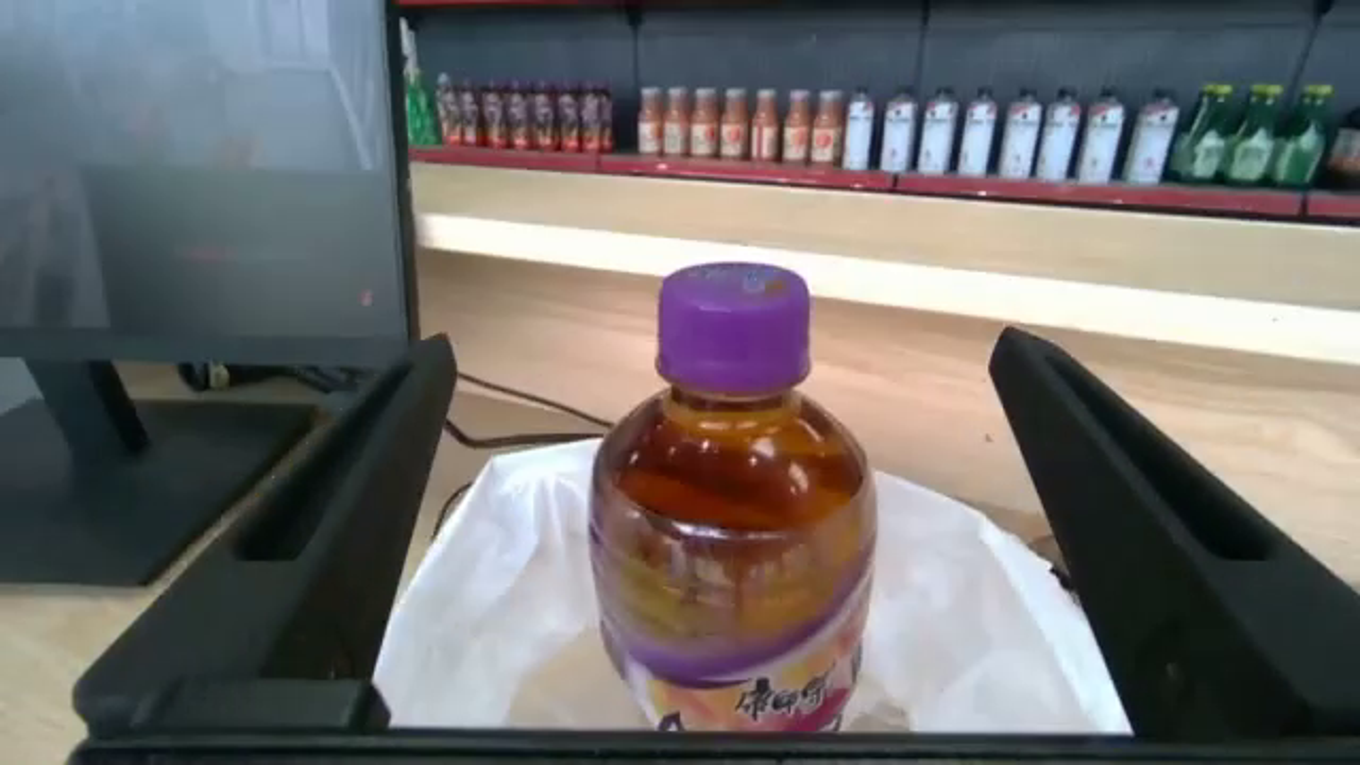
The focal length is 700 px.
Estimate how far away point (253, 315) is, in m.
0.367
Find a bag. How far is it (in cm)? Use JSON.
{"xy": [511, 574], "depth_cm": 22.9}
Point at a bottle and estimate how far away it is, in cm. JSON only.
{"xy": [732, 530], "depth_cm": 13.1}
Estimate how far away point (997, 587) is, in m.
0.218
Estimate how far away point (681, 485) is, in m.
0.136
